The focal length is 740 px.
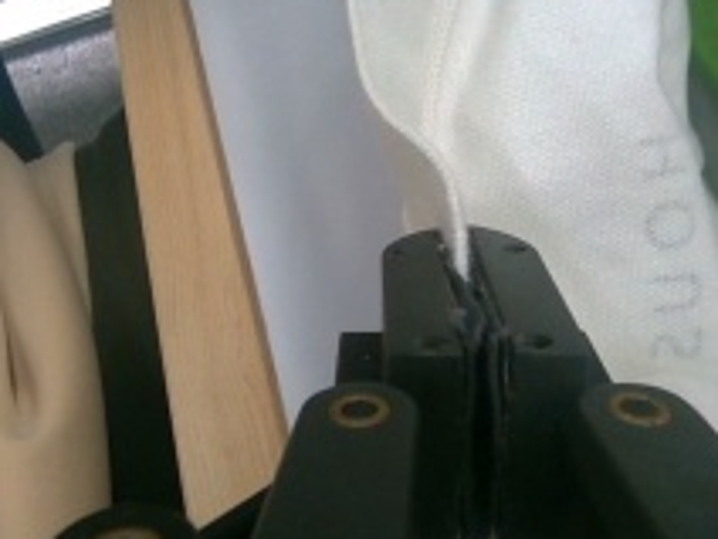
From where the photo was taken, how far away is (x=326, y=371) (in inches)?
7.49

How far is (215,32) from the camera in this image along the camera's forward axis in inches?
9.84

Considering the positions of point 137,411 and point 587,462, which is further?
point 137,411

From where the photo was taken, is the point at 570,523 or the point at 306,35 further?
the point at 306,35

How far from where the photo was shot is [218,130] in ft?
0.77

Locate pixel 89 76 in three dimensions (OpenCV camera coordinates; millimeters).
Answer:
(-399, -288, 1104)

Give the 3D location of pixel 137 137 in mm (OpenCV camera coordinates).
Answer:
(-76, -46, 257)

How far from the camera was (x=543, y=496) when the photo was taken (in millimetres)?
79

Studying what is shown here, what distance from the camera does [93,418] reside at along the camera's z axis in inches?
10.70

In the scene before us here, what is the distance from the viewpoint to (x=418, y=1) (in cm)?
12.7

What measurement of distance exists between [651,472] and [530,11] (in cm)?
9.7

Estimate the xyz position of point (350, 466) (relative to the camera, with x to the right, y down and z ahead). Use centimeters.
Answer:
(-0.1, 1.7, 6.4)

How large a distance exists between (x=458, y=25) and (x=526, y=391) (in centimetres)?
7.9

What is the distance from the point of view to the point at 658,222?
0.13 meters

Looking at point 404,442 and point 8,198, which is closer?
point 404,442

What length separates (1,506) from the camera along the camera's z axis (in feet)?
0.78

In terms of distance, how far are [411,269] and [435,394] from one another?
0.077 ft

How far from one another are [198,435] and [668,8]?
0.16 m

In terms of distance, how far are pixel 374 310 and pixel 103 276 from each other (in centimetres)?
16.2

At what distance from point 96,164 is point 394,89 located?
0.26 metres

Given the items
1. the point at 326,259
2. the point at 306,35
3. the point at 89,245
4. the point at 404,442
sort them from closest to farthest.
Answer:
1. the point at 404,442
2. the point at 326,259
3. the point at 306,35
4. the point at 89,245

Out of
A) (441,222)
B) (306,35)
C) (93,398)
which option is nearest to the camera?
(441,222)

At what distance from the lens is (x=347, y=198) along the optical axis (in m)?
0.21
